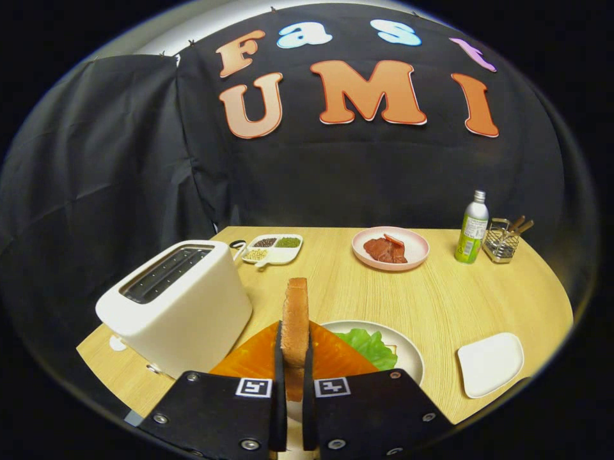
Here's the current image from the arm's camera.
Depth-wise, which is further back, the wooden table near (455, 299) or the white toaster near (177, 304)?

wooden table

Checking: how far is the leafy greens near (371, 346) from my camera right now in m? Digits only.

0.220

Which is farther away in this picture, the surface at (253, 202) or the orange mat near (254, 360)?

surface at (253, 202)

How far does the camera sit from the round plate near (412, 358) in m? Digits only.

0.198

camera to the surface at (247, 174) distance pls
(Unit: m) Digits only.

0.861

